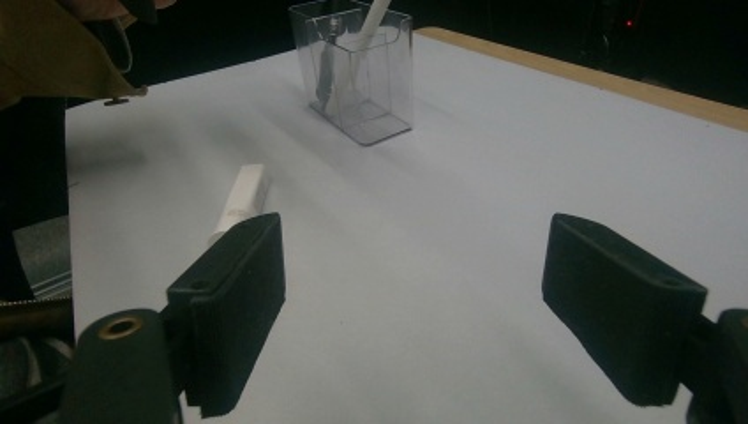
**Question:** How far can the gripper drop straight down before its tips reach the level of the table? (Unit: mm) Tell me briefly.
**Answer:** The drop is 102 millimeters.

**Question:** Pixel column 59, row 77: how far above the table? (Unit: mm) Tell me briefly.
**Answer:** Its height is 82 millimeters.

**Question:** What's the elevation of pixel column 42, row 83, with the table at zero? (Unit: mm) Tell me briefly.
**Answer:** Its height is 80 millimeters.

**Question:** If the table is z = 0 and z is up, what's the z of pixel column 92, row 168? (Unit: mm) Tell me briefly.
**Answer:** Its height is 0 millimeters.

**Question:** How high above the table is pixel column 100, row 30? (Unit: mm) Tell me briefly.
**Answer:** Its height is 109 millimeters.

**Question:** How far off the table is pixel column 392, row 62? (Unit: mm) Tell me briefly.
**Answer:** Its height is 69 millimeters.

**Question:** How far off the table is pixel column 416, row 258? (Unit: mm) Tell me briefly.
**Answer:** Its height is 0 millimeters.

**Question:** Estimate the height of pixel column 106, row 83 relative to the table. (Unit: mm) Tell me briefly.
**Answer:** Its height is 70 millimeters.

